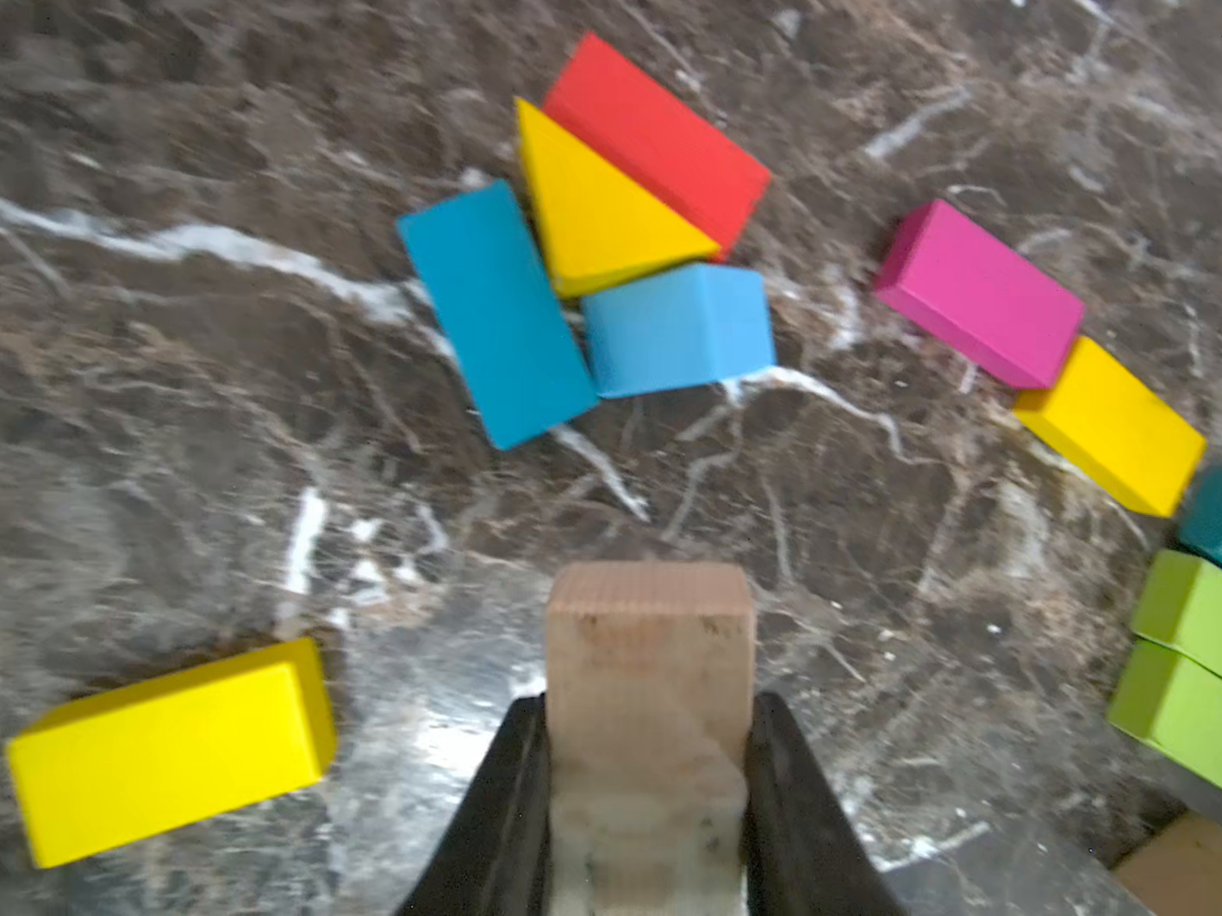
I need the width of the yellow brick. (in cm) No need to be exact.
3 centimetres.

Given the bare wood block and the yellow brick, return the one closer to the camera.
The bare wood block.

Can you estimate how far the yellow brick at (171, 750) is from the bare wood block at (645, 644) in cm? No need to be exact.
13 centimetres.

